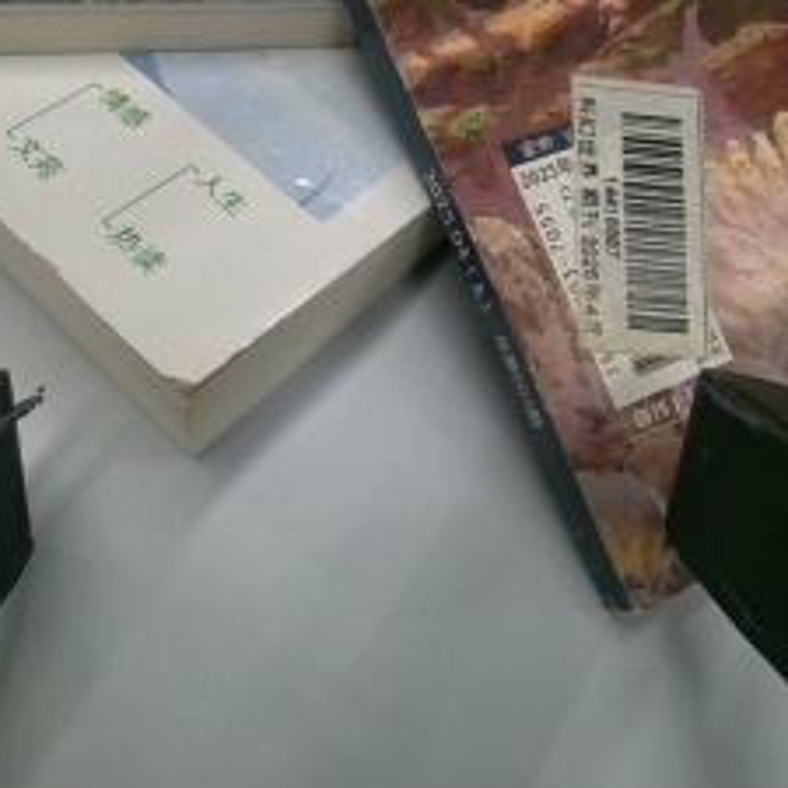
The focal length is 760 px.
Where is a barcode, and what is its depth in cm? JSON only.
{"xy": [653, 131], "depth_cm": 10.8}
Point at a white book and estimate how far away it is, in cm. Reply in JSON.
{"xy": [183, 183], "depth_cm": 10.3}
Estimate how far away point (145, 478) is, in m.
0.10
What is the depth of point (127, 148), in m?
0.10
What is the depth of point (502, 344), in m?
0.10
